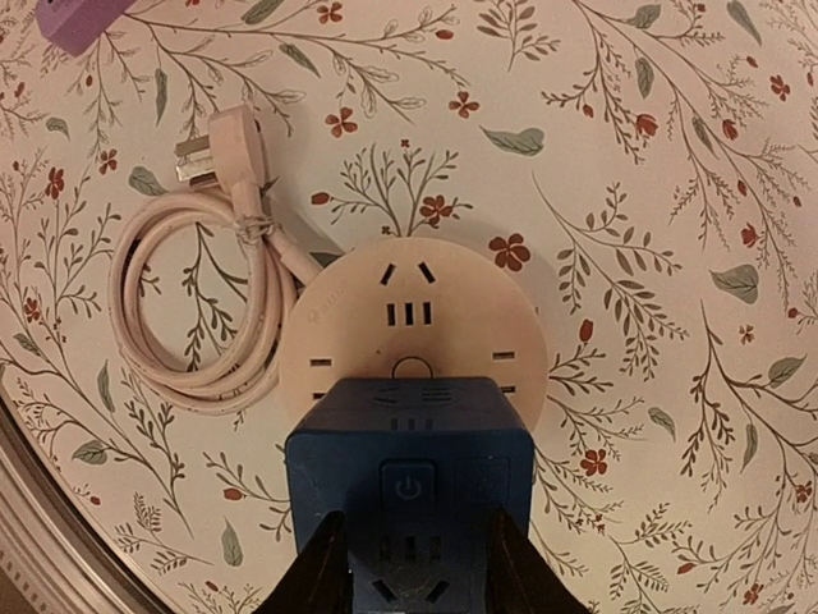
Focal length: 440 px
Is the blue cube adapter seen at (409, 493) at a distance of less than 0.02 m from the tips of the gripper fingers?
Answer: Yes
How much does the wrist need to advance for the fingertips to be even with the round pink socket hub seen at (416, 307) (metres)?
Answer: 0.077
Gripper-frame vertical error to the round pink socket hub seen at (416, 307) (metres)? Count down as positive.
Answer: -0.021
